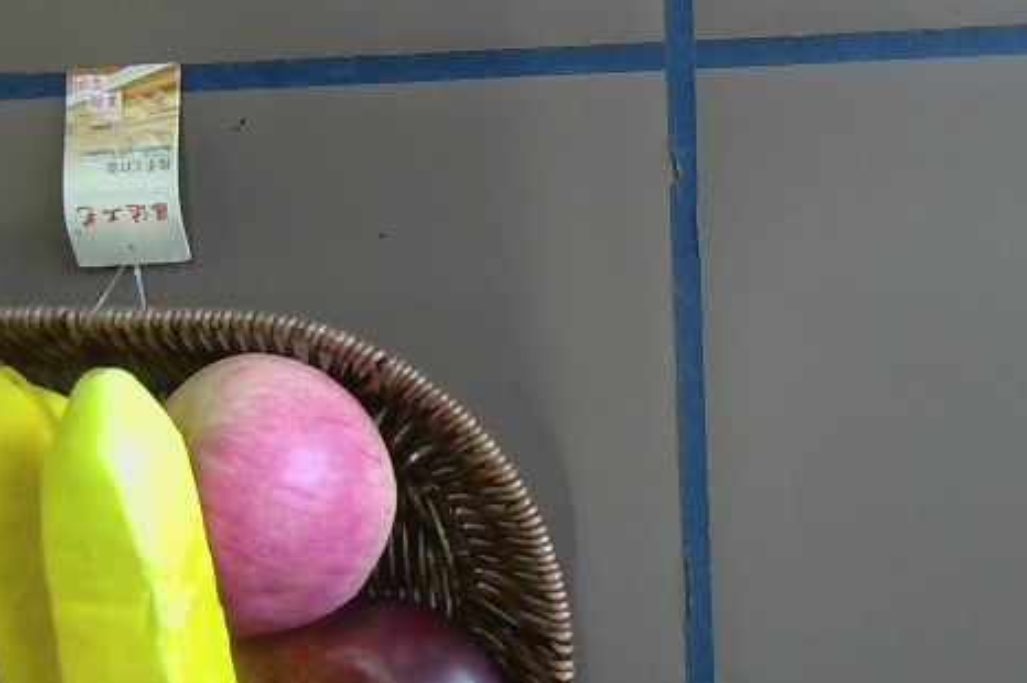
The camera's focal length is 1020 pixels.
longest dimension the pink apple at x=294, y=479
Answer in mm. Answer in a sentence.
Measured along its longest side, the pink apple at x=294, y=479 is about 79 millimetres.

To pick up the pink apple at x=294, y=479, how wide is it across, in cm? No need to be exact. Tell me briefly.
Measured across, the pink apple at x=294, y=479 comes to 6 centimetres.

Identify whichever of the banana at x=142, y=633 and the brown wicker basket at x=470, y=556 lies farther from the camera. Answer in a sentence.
Given the banana at x=142, y=633 and the brown wicker basket at x=470, y=556, the farther one from the lens is the brown wicker basket.

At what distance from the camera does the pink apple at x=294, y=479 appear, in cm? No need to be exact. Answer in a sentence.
The pink apple at x=294, y=479 is at a depth of 29 centimetres.

